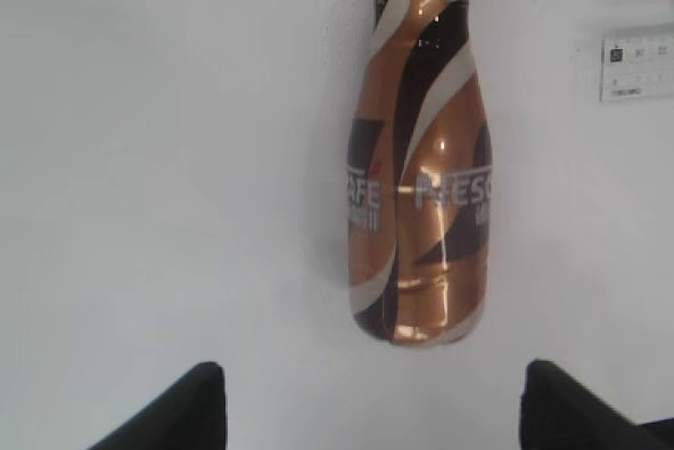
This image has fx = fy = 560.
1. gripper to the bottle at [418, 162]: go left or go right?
Right
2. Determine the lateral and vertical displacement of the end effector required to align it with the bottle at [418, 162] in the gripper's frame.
1.6cm to the right / 3.3cm up
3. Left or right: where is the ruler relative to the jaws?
Right
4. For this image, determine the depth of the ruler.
Roughly 24.4cm
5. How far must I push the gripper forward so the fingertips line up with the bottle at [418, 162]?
Roughly 9.5cm
